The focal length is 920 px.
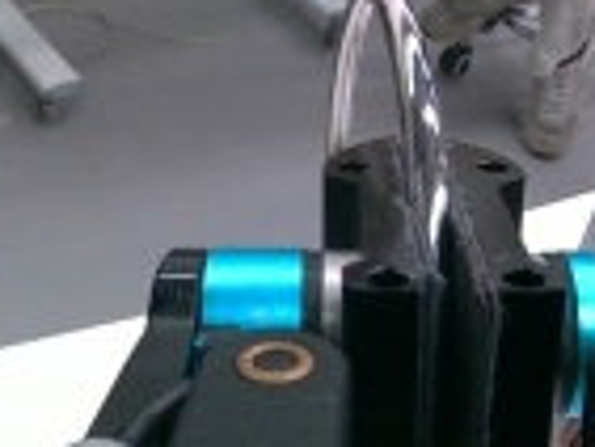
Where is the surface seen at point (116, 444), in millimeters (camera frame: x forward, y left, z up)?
(70, 14, -17)

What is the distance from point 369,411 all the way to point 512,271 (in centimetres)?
1.8

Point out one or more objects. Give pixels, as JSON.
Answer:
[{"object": "metal key ring", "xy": [381, 86]}]

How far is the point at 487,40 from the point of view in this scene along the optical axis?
1.85 m

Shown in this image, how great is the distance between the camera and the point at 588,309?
8.1cm

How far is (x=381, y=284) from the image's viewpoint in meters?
0.08

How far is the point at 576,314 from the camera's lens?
8.2 cm

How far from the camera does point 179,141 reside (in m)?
1.53

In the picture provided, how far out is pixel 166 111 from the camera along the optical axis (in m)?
1.58

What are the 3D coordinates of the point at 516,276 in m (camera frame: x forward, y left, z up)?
(0.083, -0.020, -0.005)

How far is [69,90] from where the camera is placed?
1.50 meters

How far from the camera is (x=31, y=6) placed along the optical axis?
5.839 feet

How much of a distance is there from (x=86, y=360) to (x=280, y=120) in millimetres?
1237

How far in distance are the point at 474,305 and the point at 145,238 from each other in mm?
1290

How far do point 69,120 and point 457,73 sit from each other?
735mm
